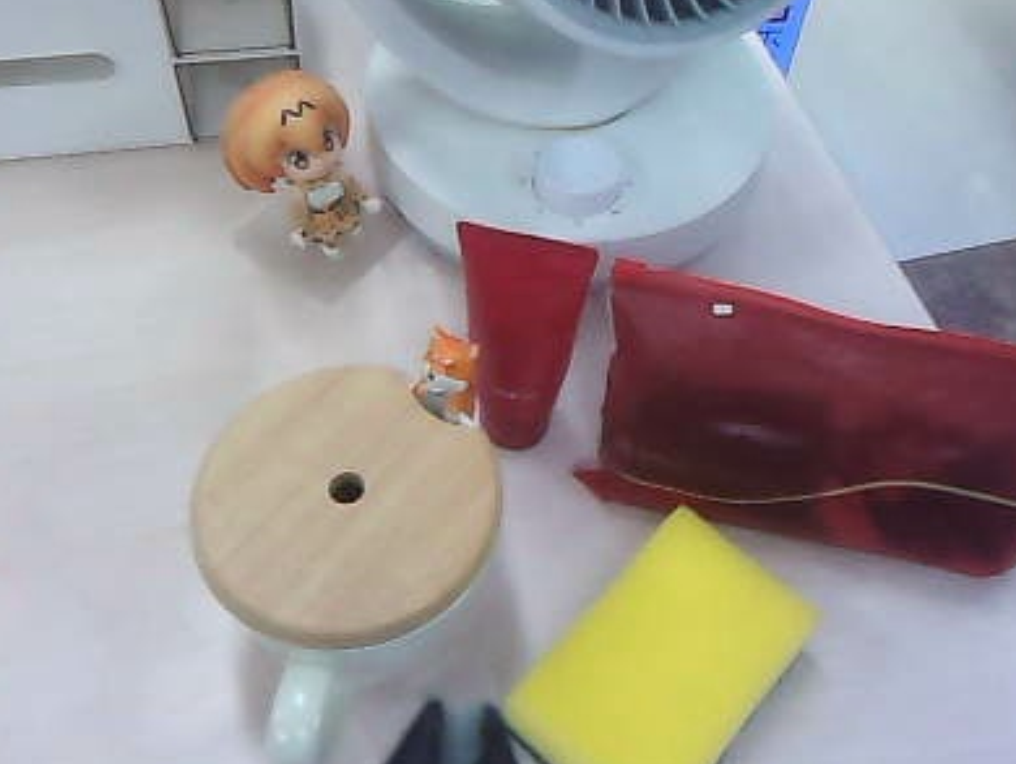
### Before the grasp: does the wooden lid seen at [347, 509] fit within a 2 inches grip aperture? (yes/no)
no

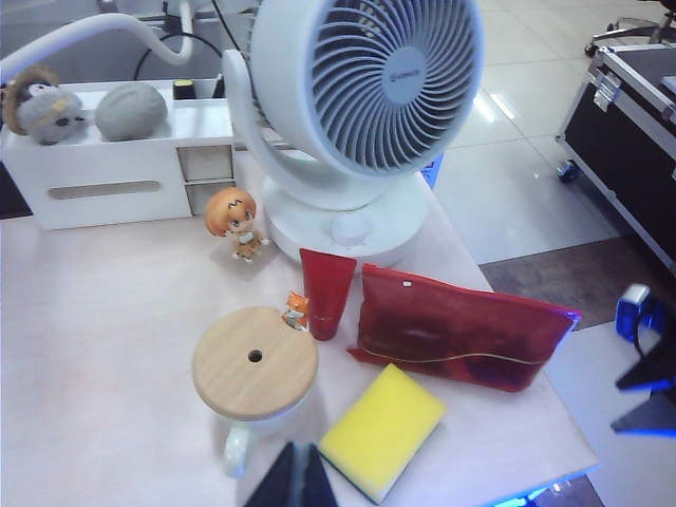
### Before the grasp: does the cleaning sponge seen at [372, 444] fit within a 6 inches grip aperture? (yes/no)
yes

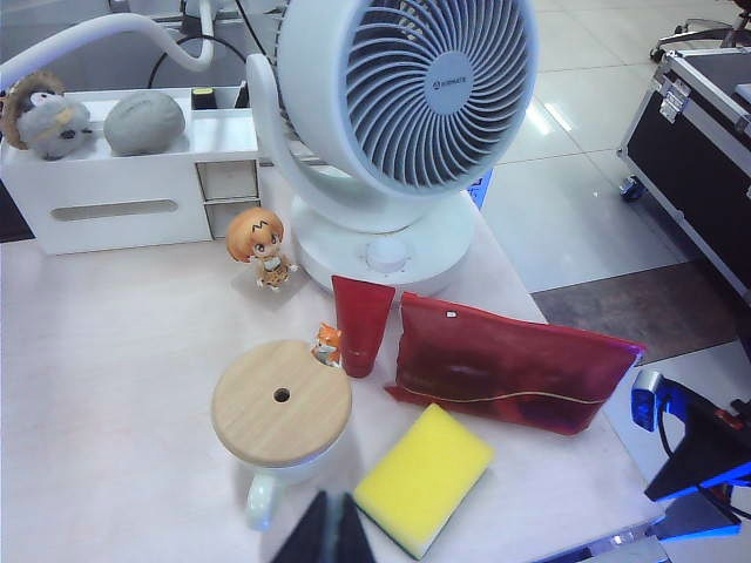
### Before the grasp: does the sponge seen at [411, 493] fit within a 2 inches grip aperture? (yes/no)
no

